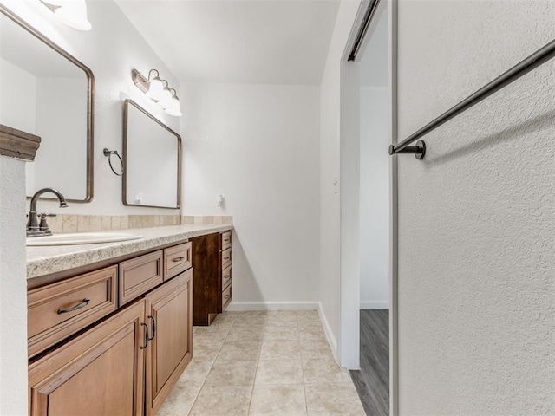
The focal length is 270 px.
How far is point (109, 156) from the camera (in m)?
1.78
